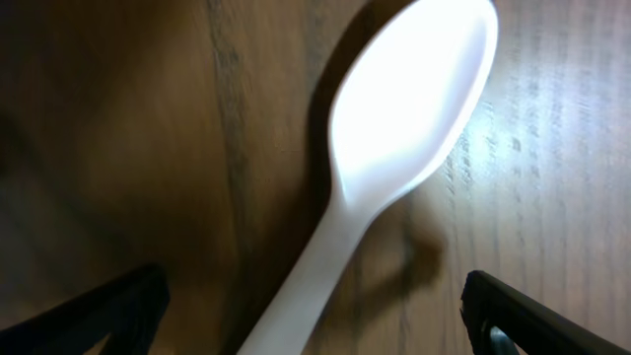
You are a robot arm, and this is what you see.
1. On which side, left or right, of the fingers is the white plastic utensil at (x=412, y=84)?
right
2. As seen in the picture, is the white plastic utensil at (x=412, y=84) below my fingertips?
no
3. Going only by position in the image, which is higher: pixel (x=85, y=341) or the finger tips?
the finger tips
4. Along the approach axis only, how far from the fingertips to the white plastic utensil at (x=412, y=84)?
roughly 1.3 cm
